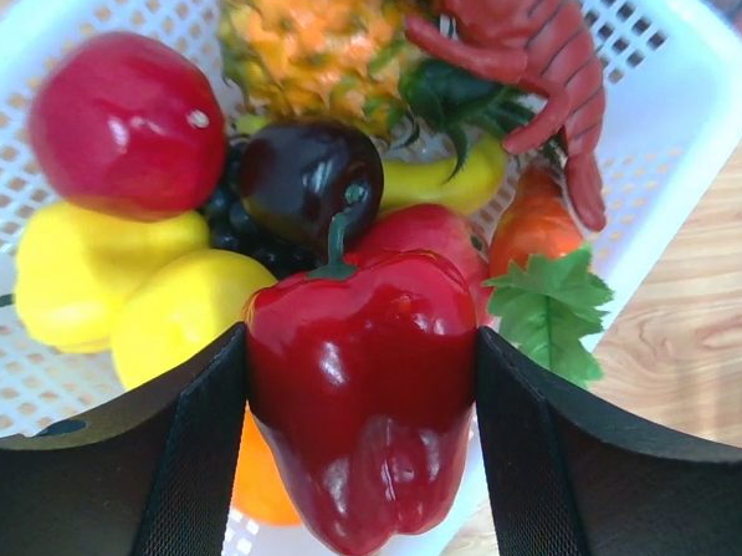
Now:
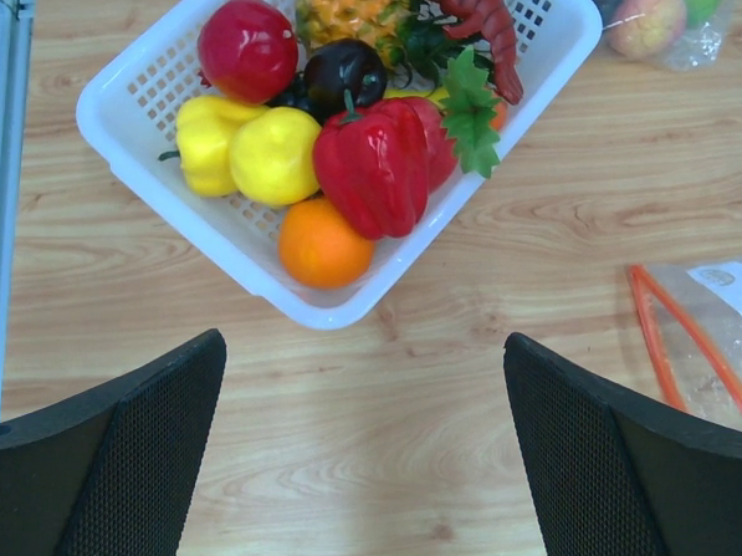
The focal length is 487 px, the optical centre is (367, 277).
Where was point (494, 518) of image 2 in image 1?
out of view
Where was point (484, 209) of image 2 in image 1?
hidden
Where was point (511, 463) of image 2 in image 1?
out of view
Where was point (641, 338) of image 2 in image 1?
hidden
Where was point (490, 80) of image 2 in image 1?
[555, 178]
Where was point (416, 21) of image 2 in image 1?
[434, 60]
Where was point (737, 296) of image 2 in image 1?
out of view
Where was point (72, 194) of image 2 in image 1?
out of view
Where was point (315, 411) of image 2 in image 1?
out of view
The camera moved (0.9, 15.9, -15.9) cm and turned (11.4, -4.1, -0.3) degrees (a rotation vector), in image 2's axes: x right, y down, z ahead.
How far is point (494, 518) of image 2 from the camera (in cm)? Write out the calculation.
Match in image 1: out of view, so can't triangulate
Estimated depth ≈ 38.0 cm
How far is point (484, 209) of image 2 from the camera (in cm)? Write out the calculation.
Match in image 1: hidden, so can't triangulate
Estimated depth ≈ 44.8 cm
